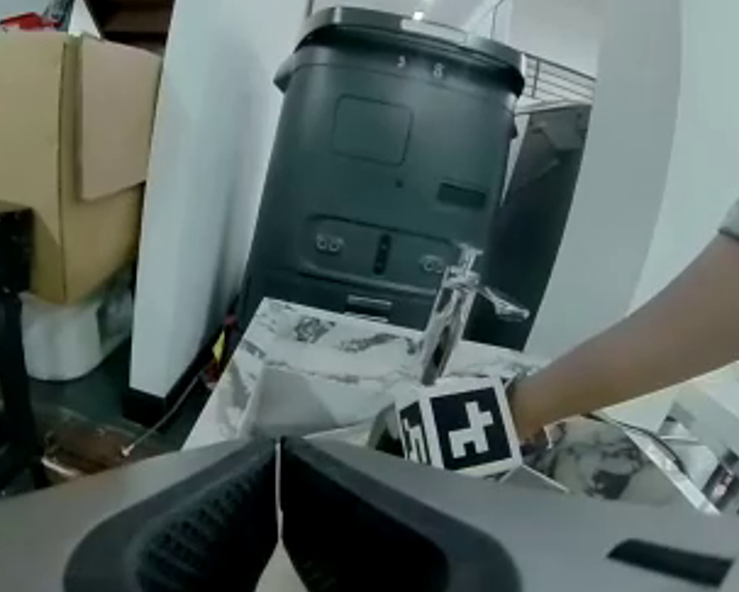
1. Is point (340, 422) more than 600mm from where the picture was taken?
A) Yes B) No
B
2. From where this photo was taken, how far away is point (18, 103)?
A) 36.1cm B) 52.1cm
A
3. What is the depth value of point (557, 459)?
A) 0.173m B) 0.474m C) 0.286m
B
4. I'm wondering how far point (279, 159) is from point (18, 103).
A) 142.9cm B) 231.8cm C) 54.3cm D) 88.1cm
C
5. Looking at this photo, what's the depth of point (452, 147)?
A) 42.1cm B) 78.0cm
B
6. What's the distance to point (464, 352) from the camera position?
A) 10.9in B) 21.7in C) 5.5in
B
